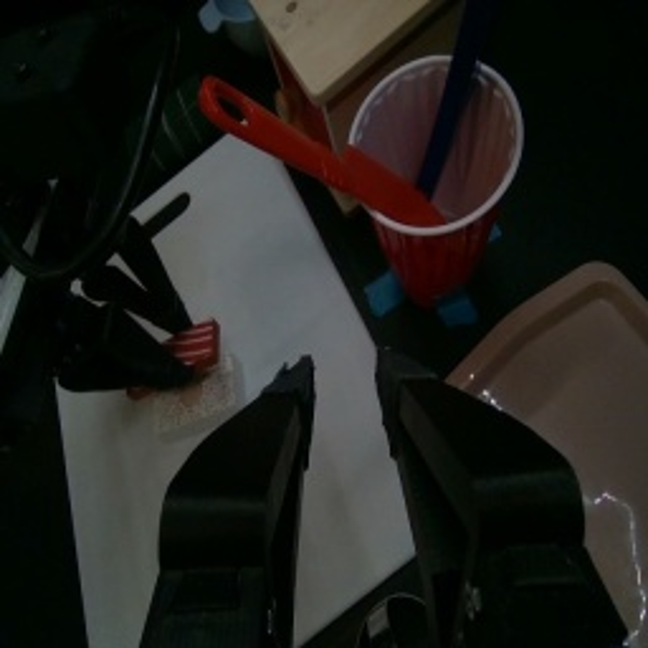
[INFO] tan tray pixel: (570, 380)
